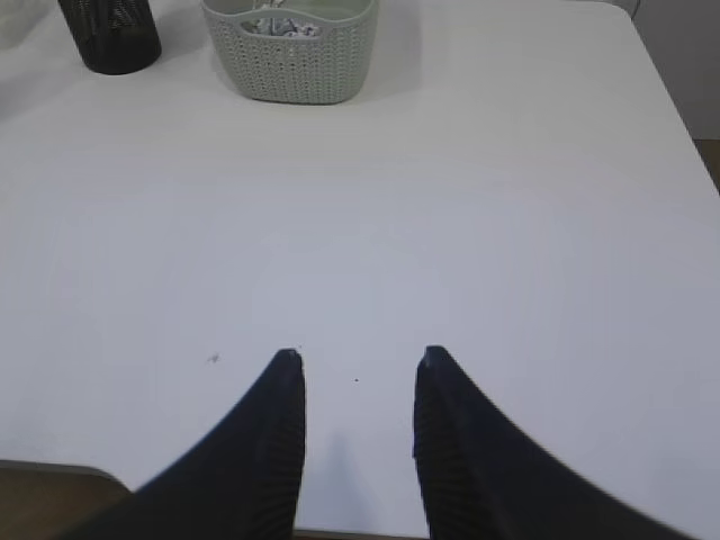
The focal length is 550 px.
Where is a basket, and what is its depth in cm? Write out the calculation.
Position in the image: (321, 70)
Endpoints: (217, 52), (370, 52)
Apparent size = 370 - 217 = 153 px
Physical size: about 13.6 cm
Distance from the camera = focal length * physical size / apparent size = 550 * 13.6 / 153 = 48.9 cm
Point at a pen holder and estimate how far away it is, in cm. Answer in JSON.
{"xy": [116, 38], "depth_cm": 52.9}
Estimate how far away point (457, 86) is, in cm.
55.2
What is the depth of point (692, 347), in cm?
37.1
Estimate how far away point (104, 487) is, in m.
0.323
